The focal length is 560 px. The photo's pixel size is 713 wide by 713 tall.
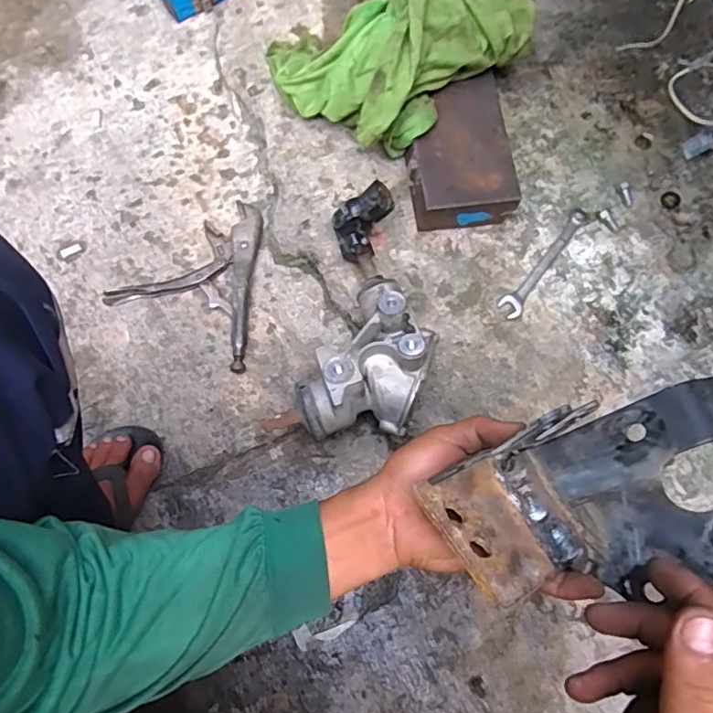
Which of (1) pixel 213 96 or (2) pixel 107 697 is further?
(1) pixel 213 96

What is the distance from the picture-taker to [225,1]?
0.85 m

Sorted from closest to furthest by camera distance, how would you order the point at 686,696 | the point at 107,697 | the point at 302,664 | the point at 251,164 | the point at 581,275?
the point at 686,696 < the point at 107,697 < the point at 302,664 < the point at 581,275 < the point at 251,164

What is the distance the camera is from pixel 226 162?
30.49 inches

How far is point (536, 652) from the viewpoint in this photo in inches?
22.74

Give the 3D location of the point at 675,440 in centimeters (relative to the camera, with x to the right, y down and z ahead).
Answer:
(18.6, 5.1, 33.4)

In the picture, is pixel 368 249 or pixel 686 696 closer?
pixel 686 696

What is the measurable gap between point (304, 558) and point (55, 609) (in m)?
0.15

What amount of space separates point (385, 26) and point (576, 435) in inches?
19.78

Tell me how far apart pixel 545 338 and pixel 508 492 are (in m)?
0.34

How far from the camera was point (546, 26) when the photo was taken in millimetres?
807

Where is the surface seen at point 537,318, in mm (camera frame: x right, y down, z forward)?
(211, -41, 672)

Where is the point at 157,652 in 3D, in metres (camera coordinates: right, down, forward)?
(-0.120, 0.178, 0.313)

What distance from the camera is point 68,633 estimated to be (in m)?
0.30

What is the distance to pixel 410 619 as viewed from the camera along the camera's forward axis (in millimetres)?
585

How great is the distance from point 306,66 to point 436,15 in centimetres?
16.3

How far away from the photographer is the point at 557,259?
2.283 ft

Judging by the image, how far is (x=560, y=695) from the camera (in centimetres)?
56.3

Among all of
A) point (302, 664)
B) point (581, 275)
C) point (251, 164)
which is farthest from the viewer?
point (251, 164)

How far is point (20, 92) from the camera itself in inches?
32.27

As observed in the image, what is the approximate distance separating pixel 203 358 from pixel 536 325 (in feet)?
1.31

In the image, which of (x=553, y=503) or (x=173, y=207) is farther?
(x=173, y=207)

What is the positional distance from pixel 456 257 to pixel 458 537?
43.5 cm
